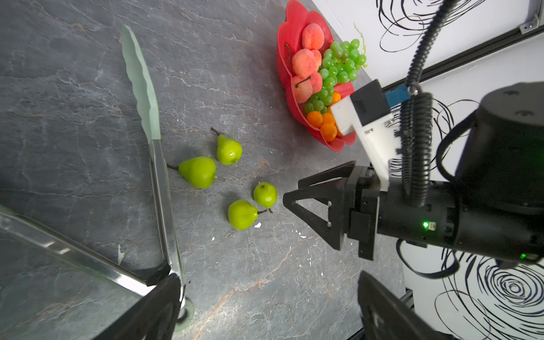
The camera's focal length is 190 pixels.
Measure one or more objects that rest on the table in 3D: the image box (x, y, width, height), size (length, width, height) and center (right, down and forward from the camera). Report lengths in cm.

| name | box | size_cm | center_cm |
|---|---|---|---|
| green pear | [178, 156, 38, 32] | [2.9, 2.5, 2.9] | [-7.6, 0.3, 19.4] |
| green pear | [228, 200, 31, 30] | [2.8, 2.3, 3.4] | [-3.8, 4.8, 21.6] |
| green pear | [211, 128, 32, 37] | [4.2, 2.4, 2.6] | [-5.4, -2.6, 22.3] |

